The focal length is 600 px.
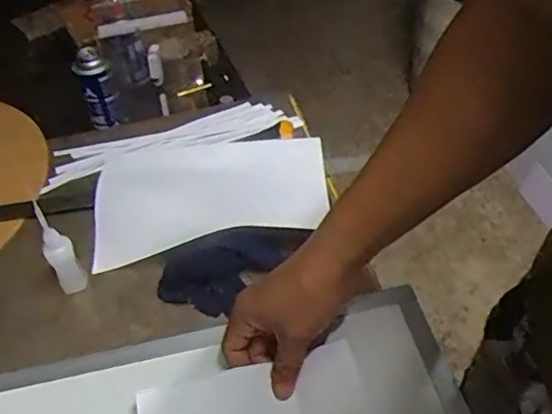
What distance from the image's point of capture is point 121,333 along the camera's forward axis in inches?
24.13

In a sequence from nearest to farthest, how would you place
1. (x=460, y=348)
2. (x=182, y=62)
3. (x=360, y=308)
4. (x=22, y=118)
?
(x=360, y=308)
(x=22, y=118)
(x=182, y=62)
(x=460, y=348)

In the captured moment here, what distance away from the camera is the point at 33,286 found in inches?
25.16

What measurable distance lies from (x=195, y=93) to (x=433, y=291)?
0.769 m

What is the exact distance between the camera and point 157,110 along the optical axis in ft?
3.468

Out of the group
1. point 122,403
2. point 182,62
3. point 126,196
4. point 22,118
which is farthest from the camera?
point 182,62

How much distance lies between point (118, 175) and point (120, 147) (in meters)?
0.071

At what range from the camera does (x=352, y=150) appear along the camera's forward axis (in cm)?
204.9

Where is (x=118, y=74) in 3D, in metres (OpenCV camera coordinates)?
(-0.261, -0.220, 0.997)

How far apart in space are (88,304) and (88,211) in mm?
134

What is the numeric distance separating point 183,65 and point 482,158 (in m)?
0.780

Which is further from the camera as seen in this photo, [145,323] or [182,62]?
[182,62]

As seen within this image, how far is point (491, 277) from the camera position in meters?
1.514

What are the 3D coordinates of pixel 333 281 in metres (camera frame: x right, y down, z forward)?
(0.044, 0.057, 0.463)

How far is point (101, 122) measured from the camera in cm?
102.8

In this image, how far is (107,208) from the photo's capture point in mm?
727

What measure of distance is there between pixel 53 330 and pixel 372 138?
5.017 feet

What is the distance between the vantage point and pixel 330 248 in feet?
1.500

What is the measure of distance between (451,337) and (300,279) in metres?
1.023

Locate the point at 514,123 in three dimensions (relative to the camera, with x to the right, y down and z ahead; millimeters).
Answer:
(168, -59, 424)

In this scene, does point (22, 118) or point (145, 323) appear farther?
point (22, 118)

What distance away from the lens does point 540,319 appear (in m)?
0.439

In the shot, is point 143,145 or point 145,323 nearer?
point 145,323
